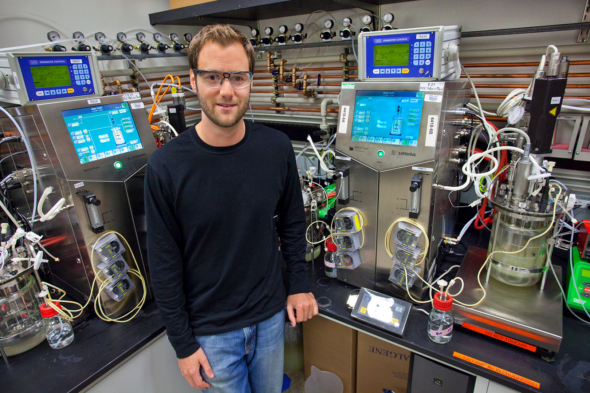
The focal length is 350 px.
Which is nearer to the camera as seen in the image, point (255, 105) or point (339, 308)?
point (339, 308)

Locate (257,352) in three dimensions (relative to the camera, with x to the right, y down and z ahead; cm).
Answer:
(-14, 57, 128)

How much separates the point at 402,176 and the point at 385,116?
226 mm

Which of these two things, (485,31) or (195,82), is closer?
(195,82)

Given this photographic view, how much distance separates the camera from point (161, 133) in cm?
174

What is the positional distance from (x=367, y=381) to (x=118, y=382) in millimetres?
1097

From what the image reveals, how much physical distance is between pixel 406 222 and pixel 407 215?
28 millimetres

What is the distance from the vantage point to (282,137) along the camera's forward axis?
126 cm

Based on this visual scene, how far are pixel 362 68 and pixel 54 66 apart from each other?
3.73ft

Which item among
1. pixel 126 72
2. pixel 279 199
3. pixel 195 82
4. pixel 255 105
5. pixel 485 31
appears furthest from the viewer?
pixel 255 105

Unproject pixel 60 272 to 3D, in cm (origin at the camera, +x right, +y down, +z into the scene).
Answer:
(-99, 32, 147)

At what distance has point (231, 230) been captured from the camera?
3.65 ft

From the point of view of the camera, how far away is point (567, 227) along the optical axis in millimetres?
1460

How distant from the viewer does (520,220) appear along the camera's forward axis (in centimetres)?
125

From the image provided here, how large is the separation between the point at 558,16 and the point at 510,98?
0.50 meters

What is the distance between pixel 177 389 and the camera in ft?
5.02

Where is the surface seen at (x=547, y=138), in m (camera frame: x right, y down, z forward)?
(0.87, -0.20, 1.19)

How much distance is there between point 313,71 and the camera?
233 cm

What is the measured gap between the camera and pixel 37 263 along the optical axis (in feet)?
4.10

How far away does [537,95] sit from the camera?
46.2 inches

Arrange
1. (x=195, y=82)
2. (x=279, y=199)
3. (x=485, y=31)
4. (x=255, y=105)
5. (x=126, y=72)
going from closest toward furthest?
(x=195, y=82), (x=279, y=199), (x=485, y=31), (x=126, y=72), (x=255, y=105)

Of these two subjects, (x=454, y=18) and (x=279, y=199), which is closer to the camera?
(x=279, y=199)

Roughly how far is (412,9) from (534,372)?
5.77ft
